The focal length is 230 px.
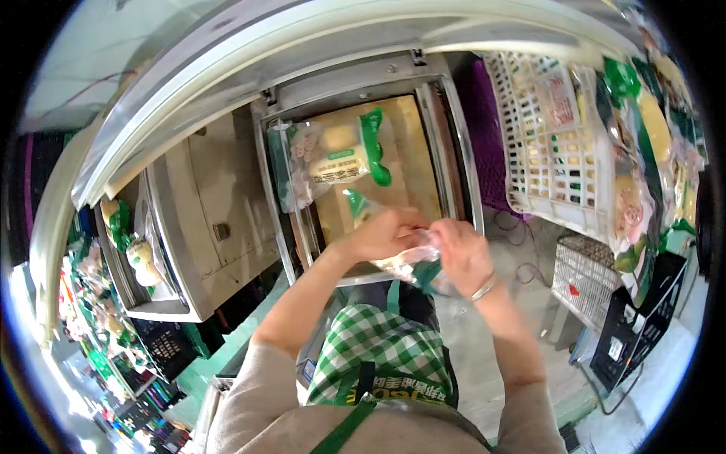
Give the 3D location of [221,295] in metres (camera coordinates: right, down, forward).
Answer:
(-0.275, 0.140, 0.392)

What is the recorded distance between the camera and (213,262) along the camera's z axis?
1.312 ft

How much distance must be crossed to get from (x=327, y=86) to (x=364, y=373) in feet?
1.921

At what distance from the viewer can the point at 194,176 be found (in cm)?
38.8

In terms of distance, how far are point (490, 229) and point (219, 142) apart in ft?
3.636

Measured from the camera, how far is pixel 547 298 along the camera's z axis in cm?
108.2

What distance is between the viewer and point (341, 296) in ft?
3.795

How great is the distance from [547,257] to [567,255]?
0.486 feet

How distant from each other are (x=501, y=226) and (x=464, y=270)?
919 millimetres

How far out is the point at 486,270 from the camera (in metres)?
0.272

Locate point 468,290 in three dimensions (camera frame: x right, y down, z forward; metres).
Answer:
(0.145, 0.087, 0.277)

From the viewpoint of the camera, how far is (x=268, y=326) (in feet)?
0.942

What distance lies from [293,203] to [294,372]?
1.122 ft

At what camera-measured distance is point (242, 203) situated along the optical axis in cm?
53.8

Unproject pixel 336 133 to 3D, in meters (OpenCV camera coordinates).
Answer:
(-0.052, -0.201, 0.486)

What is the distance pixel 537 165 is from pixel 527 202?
8.1 cm

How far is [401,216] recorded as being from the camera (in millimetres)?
326

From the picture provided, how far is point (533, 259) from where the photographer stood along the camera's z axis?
1.035m
